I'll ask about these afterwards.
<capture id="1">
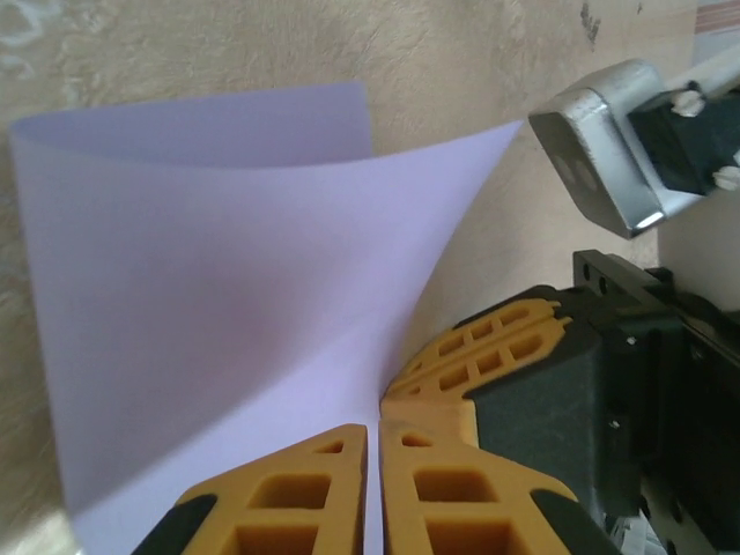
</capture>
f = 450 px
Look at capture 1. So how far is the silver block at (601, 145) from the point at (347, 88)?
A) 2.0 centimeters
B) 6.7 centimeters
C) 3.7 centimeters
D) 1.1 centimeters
B)
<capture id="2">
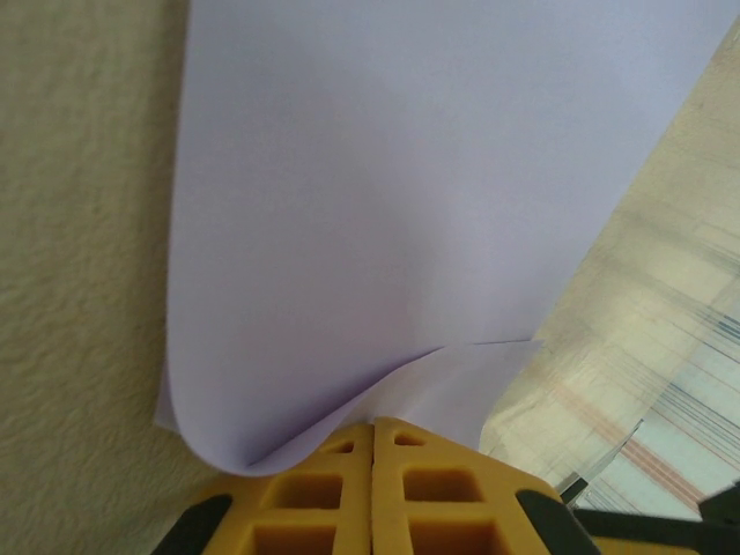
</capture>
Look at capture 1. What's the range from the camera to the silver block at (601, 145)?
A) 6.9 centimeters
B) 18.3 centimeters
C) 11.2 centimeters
C)
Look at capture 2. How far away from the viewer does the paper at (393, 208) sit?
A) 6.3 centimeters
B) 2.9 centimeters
A)
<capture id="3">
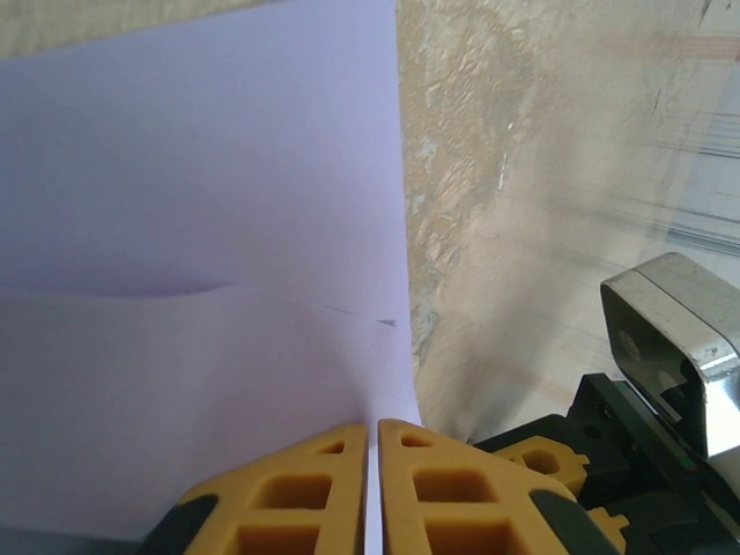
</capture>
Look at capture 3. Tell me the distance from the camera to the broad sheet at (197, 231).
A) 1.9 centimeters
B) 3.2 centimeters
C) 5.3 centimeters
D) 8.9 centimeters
C)
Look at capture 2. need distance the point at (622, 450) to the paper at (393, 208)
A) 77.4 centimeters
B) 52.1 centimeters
A)
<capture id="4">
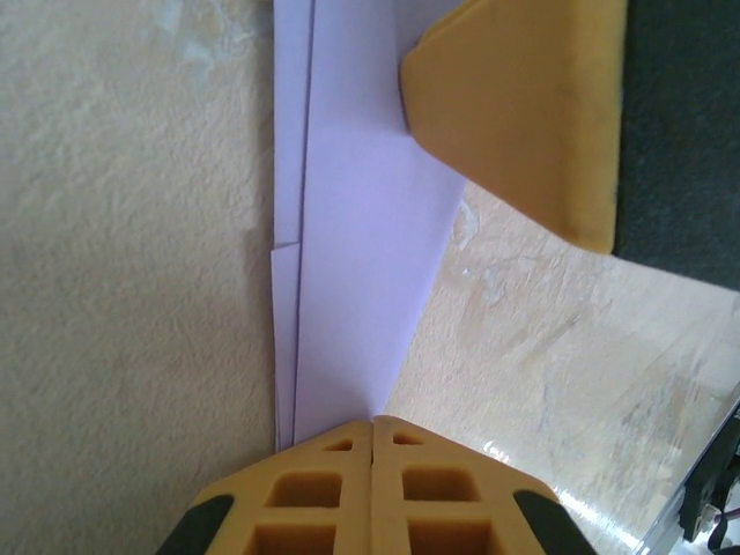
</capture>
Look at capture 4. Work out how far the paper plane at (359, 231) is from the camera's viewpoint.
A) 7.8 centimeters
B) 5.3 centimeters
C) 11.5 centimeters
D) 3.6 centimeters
A)
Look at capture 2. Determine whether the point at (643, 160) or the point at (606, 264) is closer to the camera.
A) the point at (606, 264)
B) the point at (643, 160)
B)
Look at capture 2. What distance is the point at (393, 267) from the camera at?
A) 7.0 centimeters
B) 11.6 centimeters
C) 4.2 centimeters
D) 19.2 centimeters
A)
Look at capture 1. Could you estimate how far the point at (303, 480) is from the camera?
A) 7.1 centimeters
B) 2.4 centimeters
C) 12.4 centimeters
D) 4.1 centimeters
A)
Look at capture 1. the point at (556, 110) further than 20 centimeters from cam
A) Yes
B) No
B)
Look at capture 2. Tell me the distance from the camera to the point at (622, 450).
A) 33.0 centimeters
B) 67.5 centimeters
B)
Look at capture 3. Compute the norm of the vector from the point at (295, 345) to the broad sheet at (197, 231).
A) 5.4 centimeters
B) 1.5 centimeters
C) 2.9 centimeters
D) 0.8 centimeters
C)
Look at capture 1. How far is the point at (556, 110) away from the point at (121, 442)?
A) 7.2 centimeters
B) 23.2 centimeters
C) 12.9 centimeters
C)
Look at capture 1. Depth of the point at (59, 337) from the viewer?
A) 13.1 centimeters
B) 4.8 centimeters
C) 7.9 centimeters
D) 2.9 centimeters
C)
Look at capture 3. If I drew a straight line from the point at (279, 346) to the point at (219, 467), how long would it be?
2.0 centimeters
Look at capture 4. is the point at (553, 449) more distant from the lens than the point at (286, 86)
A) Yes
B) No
A)
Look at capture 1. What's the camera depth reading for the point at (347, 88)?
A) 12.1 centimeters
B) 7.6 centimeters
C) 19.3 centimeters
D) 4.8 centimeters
A)
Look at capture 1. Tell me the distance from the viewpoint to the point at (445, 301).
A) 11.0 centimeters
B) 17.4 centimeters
B)
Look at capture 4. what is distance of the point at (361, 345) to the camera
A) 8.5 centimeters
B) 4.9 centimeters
A)
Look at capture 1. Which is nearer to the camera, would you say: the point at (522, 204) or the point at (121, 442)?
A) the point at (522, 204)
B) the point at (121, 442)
B)
